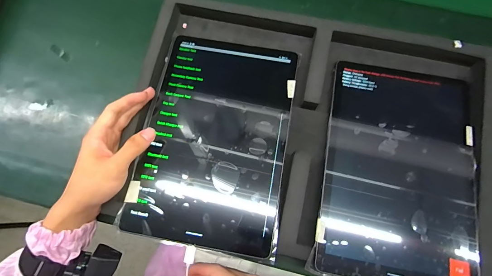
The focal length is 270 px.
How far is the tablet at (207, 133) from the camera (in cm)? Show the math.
Endpoints: (231, 43), (197, 246)
Physical size ≈ 24.5 cm
Size in the image = √((231 - 197)² + (246 - 43)²) = 206 px
Depth = focal length · physical size / size in the image = 270 · 24.5 / 206 = 32.1 cm
